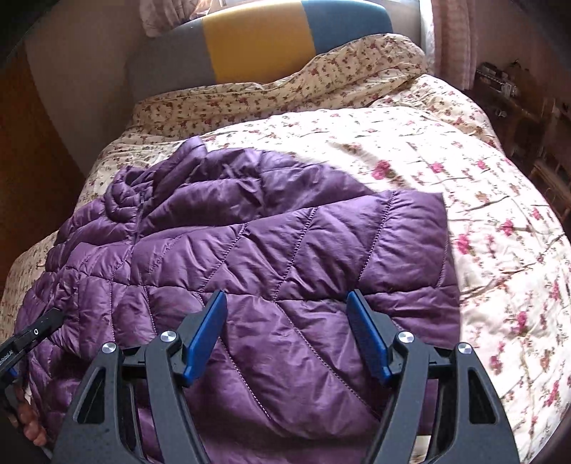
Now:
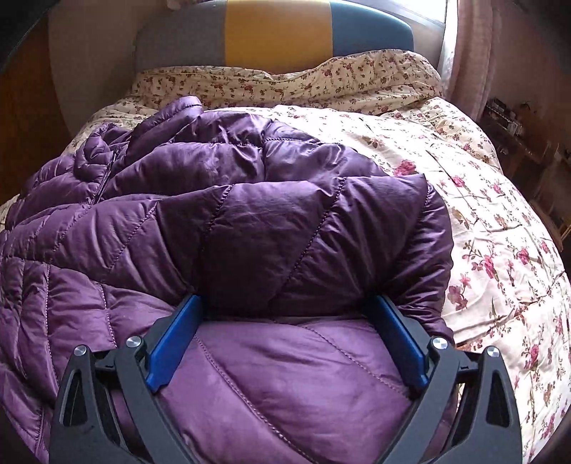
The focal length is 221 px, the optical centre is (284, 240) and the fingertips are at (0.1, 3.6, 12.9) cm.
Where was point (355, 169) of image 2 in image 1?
[332, 185]
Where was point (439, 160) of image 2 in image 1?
[419, 149]
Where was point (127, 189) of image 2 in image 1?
[161, 226]
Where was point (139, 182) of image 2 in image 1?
[170, 219]
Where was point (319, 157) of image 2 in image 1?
[304, 179]
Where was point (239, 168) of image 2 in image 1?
[245, 198]
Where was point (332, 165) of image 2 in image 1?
[314, 184]
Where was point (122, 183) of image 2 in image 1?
[156, 221]
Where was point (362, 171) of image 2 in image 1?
[337, 186]
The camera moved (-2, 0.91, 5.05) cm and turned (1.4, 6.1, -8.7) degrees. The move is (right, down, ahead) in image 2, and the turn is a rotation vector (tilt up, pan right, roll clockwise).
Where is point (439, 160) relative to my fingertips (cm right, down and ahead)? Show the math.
Match in image 1: (419, 149)
Lens distortion: too large to triangulate
Depth by eye ≈ 21.1 cm
Right of the camera ≈ 19.3 cm
Down from the camera ≈ -9.9 cm
From the fingertips = (right, down, depth) − fingertips = (19.3, -9.9, 21.1) − (0.1, 3.6, 12.9) = (19.2, -13.5, 8.2) cm
Between the fingers? no
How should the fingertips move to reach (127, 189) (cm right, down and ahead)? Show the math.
Match in image 1: (161, 226)
Lens distortion: too large to triangulate
Depth by eye ≈ 13.7 cm
Right of the camera ≈ -12.3 cm
Down from the camera ≈ -3.9 cm
From the fingertips = (right, down, depth) − fingertips = (-12.3, -3.9, 13.7) − (0.1, 3.6, 12.9) = (-12.4, -7.5, 0.8) cm
Between the fingers? no
